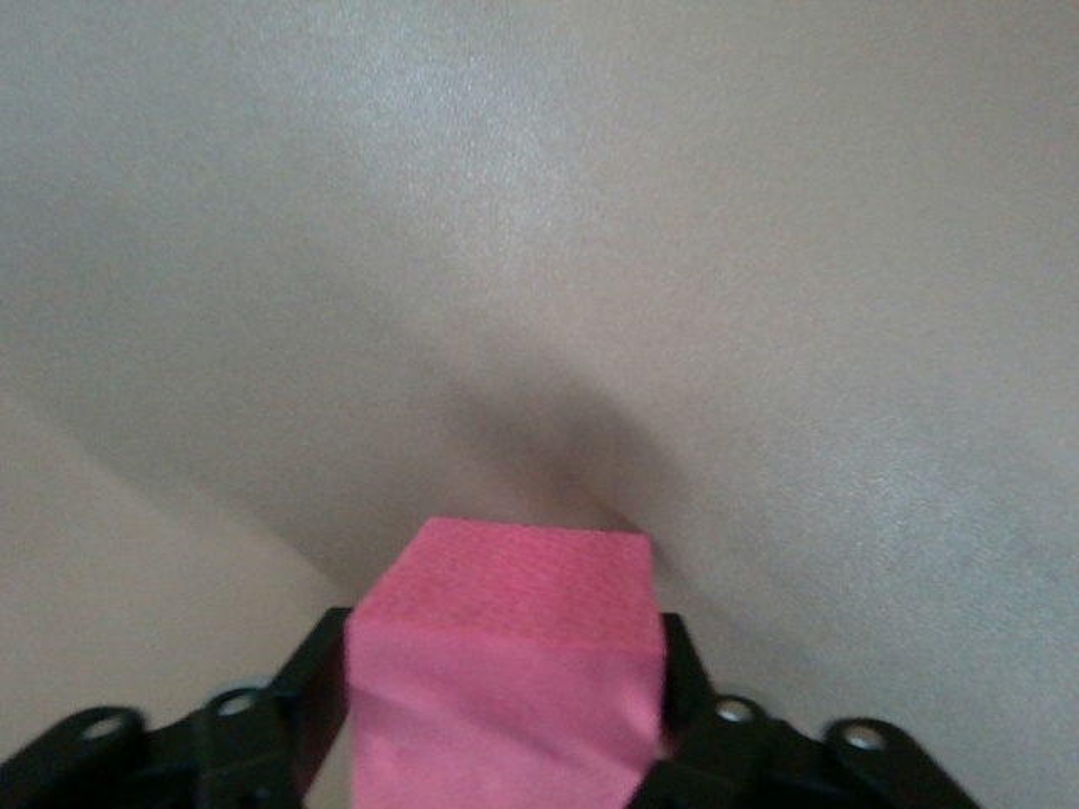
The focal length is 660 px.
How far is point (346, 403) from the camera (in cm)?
17.8
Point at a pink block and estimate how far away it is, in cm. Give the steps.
Location: (508, 653)
Opposite edges: (348, 663), (663, 663)
Span in the image = 663 − 348 = 315 px
Actual span ≈ 5.7 cm
Depth = focal length × actual span ÷ span in the image = 660 × 5.7 ÷ 315 = 11.9 cm
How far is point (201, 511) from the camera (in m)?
0.19
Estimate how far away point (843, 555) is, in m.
0.17
